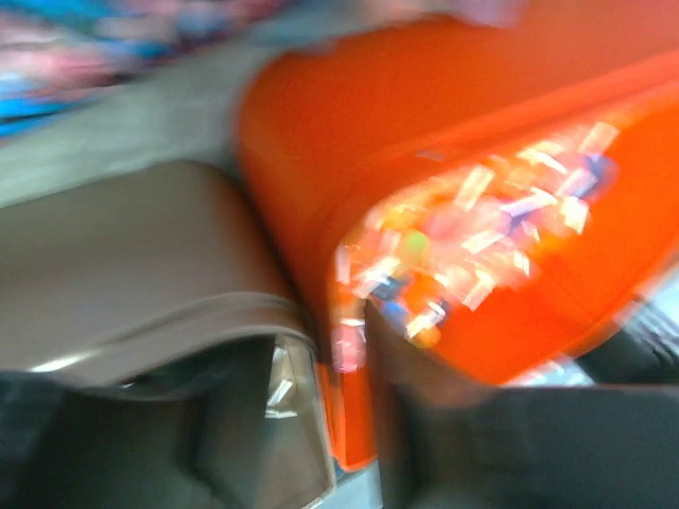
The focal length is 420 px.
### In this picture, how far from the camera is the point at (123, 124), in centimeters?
10.0 centimeters

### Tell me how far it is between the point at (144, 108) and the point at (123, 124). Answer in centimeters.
0.7 centimeters

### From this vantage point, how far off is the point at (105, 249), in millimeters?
89 millimeters

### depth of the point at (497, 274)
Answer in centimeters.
24.7 centimeters

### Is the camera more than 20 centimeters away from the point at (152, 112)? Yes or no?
No

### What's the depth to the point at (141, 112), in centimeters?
10.0 centimeters

